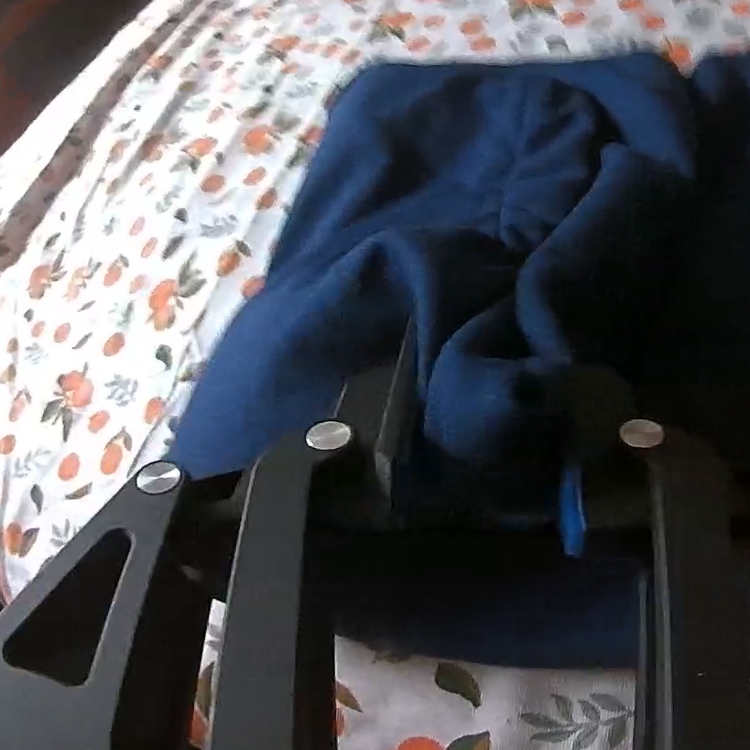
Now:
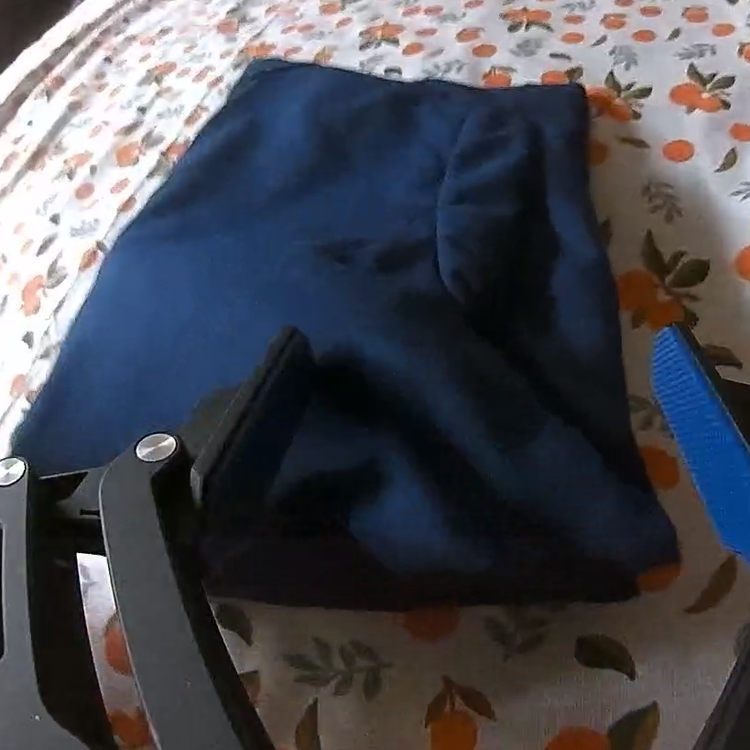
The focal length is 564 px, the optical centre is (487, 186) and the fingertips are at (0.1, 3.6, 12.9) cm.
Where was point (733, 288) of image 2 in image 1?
out of view
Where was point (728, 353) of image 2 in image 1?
out of view
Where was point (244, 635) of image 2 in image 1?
[470, 695]
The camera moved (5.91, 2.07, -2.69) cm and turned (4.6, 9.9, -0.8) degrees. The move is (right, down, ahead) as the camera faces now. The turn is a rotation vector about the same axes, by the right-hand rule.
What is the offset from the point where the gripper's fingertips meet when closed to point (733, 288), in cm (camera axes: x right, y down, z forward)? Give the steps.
Match in image 1: out of view, so can't triangulate
Depth by eye ~ 25.2 cm
Right of the camera ~ 11.9 cm
Down from the camera ~ 5.0 cm
Offset = (right, down, depth) - fingertips = (11.9, 5.0, 25.2) - (0.1, 3.6, 12.9) = (11.8, 1.4, 12.3) cm
Between the fingers? no
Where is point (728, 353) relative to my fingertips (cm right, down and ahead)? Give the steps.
Match in image 1: out of view, so can't triangulate
Depth by eye ~ 22.5 cm
Right of the camera ~ 10.7 cm
Down from the camera ~ 7.4 cm
Offset = (right, down, depth) - fingertips = (10.7, 7.4, 22.5) - (0.1, 3.6, 12.9) = (10.6, 3.8, 9.6) cm
Between the fingers? no
